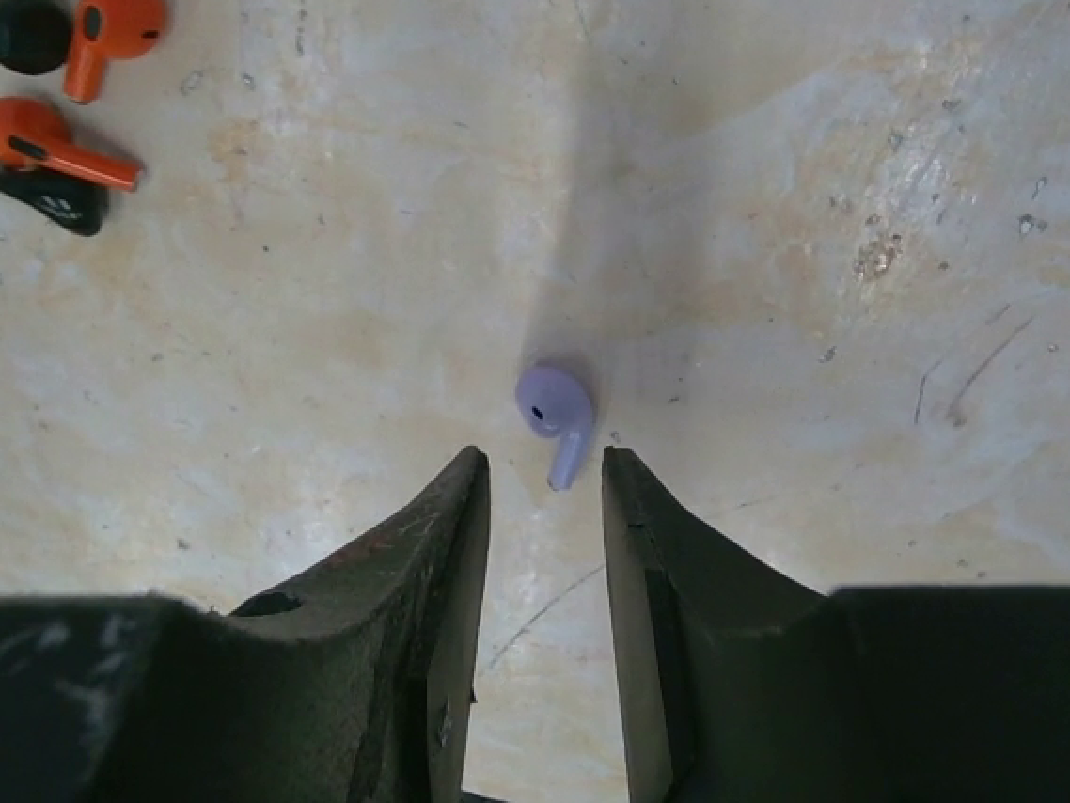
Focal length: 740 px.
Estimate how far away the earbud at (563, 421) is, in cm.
17.0
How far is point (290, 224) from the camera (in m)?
0.161
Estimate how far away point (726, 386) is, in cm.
16.0
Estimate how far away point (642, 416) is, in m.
0.167
